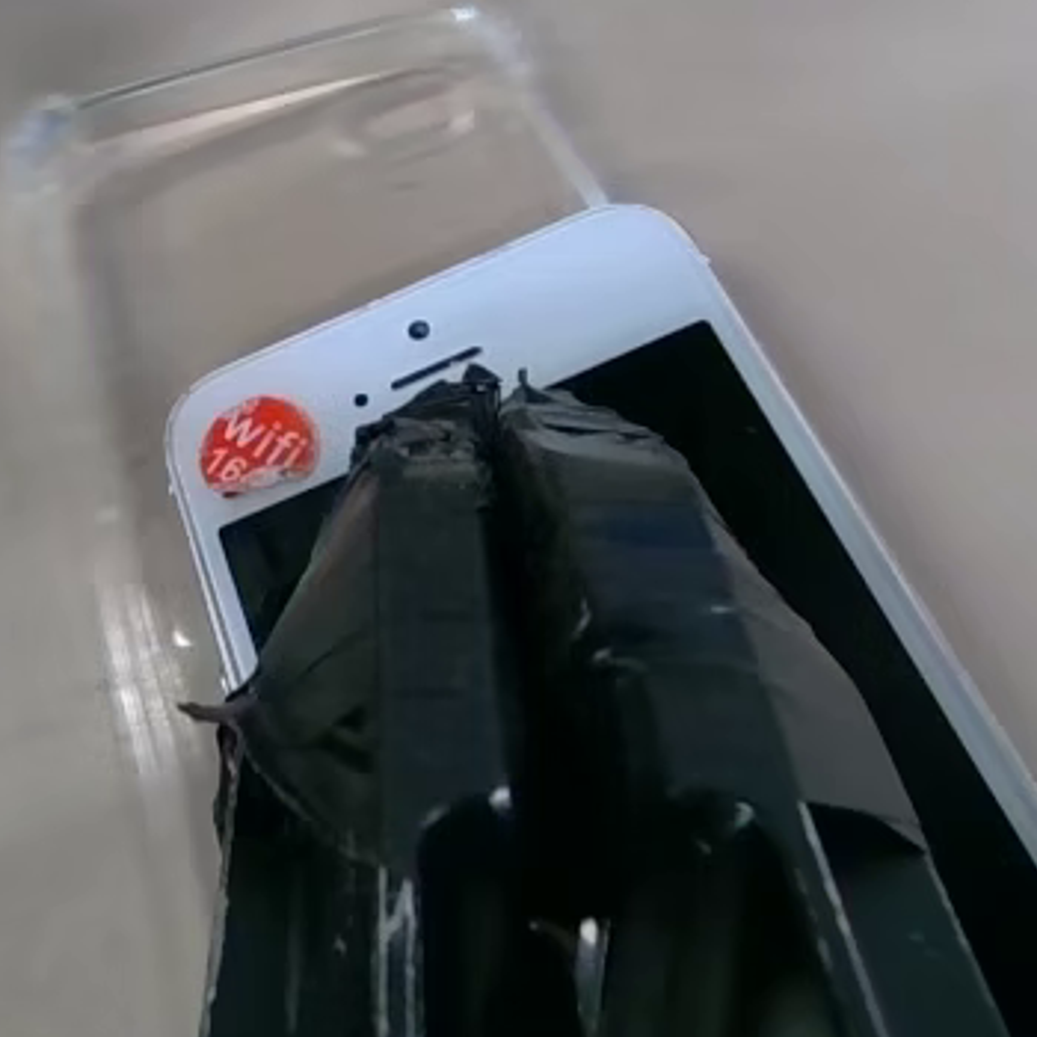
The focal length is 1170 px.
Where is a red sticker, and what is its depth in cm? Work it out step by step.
Pixel: (265, 442)
Endpoints: (204, 456), (316, 428)
Size in pixels = √((316 - 204)² + (456 - 428)²) = 115 px
Real size ≈ 1.2 cm
Depth = focal length · real size / size in pixels = 1170 · 1.2 / 115 = 12.2 cm
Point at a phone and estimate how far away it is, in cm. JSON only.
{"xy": [605, 309], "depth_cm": 12.2}
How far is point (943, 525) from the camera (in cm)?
11.1
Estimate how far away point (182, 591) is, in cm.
12.0
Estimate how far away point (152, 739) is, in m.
0.11
